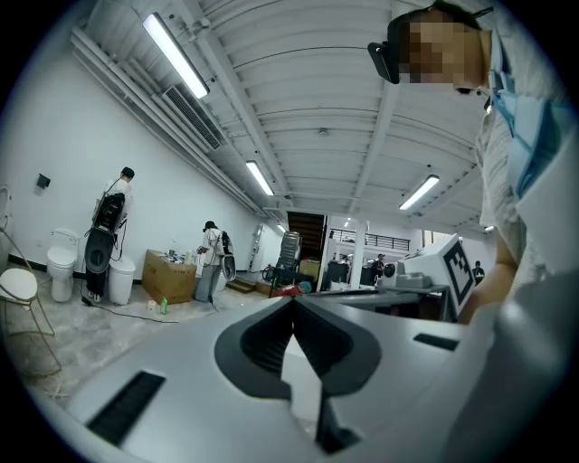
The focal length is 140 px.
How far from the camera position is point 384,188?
2633mm

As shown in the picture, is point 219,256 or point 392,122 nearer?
point 392,122

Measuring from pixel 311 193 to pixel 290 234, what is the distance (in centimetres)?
155.5

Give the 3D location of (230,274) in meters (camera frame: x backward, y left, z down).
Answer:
(-2.283, 1.092, 0.775)

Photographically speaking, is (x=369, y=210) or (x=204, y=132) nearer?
(x=204, y=132)

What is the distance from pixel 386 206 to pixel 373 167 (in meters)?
1.701

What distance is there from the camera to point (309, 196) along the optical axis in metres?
3.828

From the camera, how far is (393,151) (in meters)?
1.684

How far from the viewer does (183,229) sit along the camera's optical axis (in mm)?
2463

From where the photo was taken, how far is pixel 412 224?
342.3 centimetres

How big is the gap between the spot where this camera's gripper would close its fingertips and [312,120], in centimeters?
220.8

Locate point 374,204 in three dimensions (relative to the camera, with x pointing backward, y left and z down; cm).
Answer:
(-343.1, -230.9, -74.3)

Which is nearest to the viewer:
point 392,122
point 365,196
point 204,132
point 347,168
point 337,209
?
point 392,122

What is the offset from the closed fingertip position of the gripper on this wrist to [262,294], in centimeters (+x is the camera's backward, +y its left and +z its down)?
(-361.6, 82.6, 177.8)

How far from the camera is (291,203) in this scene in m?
4.046

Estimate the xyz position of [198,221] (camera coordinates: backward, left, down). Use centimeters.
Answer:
(-283.1, 215.1, -24.2)

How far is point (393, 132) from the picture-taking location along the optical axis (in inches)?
54.55

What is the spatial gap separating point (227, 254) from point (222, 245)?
19.3cm

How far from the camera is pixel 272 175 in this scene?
313.5 cm

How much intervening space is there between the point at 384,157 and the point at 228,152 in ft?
9.812

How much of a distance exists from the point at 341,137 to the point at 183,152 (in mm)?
2900

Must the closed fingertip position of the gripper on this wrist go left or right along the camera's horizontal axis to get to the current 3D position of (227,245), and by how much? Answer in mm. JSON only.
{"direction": "left", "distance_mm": 1155}

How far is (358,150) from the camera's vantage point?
191.2 cm

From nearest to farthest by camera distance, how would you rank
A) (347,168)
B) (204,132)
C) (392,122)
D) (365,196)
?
(392,122)
(204,132)
(347,168)
(365,196)

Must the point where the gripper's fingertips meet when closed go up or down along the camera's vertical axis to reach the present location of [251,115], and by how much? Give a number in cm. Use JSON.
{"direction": "up", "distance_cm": 168.8}

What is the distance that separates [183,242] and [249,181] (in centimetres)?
226.7

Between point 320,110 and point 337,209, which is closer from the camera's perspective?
point 320,110
